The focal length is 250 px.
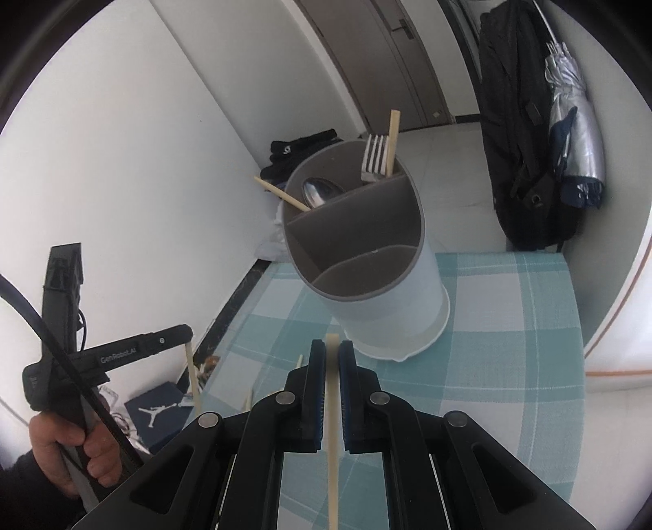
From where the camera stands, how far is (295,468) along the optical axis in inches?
7.41

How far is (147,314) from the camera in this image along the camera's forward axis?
803mm

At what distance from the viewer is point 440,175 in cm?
120.5

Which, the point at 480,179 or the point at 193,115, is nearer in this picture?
the point at 193,115

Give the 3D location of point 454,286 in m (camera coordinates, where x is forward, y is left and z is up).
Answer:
(0.254, -0.136, -0.005)

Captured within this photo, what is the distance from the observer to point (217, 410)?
271 mm

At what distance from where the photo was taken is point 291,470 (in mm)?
187

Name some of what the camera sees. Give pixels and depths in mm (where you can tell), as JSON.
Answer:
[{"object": "holder", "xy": [387, 294], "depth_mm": 161}, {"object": "black backpack", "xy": [518, 135], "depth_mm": 229}, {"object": "fork", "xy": [393, 140]}, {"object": "spoon", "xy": [320, 191], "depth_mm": 210}, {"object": "folded silver umbrella", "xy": [575, 130]}]

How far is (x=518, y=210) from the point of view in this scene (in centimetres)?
29.6

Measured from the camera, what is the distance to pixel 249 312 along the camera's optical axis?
15.02 inches

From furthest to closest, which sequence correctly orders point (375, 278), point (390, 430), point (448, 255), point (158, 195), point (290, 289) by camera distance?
point (158, 195) > point (290, 289) > point (448, 255) > point (375, 278) > point (390, 430)

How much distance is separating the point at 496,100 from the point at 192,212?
3.668 feet

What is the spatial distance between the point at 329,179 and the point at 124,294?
96.0 cm

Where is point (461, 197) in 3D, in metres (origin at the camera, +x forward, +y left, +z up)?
(0.999, -0.602, 0.391)

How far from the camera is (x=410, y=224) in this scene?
0.613 feet

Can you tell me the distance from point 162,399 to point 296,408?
1.001m

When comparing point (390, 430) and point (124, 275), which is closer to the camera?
point (390, 430)

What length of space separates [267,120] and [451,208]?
46.13 inches
